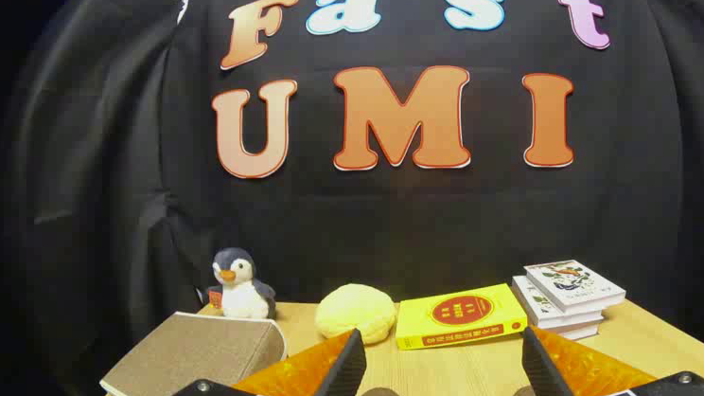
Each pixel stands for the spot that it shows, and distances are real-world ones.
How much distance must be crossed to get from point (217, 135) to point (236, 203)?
26.0cm

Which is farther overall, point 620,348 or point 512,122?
point 512,122

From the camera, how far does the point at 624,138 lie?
67.8cm

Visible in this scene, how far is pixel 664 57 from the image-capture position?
57.1cm

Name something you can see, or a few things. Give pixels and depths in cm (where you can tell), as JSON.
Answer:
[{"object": "yellow book", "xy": [460, 316], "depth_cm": 57.2}, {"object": "yellow round cushion", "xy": [356, 313], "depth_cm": 57.8}, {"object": "wooden table", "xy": [454, 393], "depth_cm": 39.8}, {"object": "storage box", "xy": [201, 355]}, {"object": "plush penguin", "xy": [240, 285], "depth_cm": 66.8}]

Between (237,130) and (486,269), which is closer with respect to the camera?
(486,269)

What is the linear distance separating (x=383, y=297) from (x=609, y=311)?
56.6cm

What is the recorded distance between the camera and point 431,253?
0.833 m

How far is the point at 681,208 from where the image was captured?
24.37 inches

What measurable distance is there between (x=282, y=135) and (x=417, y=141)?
1.300 ft

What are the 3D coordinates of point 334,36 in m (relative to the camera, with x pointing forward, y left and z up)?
(0.850, 0.092, 0.566)

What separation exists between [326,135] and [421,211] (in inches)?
14.27

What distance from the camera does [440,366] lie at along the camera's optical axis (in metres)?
0.487

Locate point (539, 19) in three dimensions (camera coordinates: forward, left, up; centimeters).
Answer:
(70.6, -53.9, 68.0)

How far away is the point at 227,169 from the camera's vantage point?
954mm

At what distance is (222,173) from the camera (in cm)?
97.0

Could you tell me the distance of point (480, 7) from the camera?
74.3cm

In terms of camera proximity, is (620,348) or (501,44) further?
(501,44)
